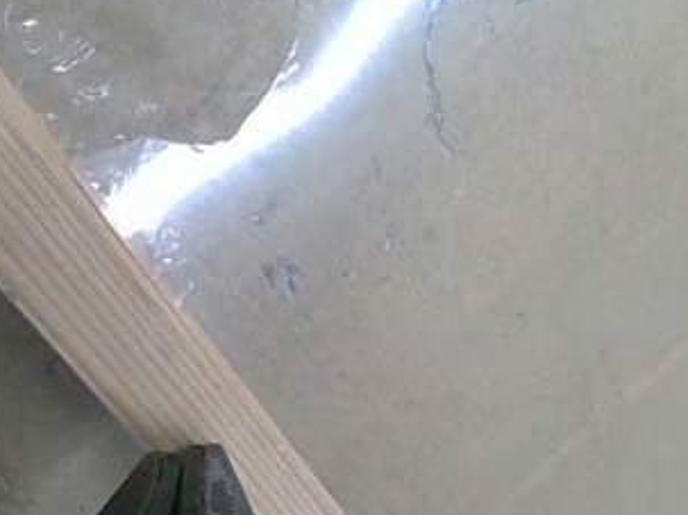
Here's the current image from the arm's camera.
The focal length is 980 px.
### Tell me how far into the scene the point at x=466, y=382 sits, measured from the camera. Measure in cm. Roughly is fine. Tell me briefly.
The point at x=466, y=382 is at a depth of 20 centimeters.

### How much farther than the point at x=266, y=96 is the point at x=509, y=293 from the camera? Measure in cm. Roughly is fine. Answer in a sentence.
The offset in depth of the point at x=509, y=293 relative to the point at x=266, y=96 is 4 centimeters.

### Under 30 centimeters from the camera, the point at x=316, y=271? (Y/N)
Y

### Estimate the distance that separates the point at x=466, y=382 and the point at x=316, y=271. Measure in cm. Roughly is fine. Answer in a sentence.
Measured in 3D, the distance from the point at x=466, y=382 to the point at x=316, y=271 is 5 centimeters.

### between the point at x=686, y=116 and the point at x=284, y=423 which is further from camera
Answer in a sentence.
Between the point at x=686, y=116 and the point at x=284, y=423, the object deeper in the scene is the point at x=686, y=116.

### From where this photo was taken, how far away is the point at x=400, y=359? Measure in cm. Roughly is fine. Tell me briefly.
The point at x=400, y=359 is at a depth of 19 centimeters.

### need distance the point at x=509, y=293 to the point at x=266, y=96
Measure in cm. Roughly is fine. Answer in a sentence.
Going straight from the point at x=509, y=293 to the point at x=266, y=96 covers 7 centimeters.

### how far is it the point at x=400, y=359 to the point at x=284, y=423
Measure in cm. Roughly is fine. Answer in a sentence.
The real-world distance between the point at x=400, y=359 and the point at x=284, y=423 is approximately 3 centimeters.

